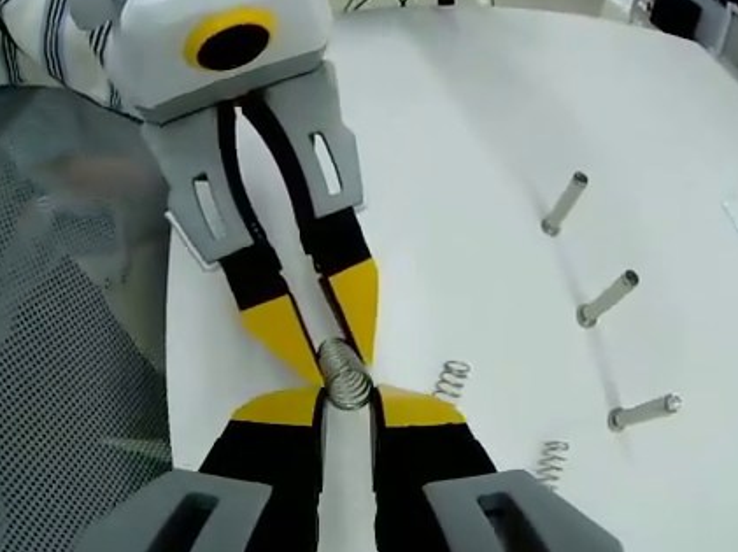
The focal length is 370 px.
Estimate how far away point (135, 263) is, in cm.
25.4
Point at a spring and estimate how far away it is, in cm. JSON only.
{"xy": [347, 381], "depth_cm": 12.4}
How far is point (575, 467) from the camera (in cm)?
15.6
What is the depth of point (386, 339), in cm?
21.6
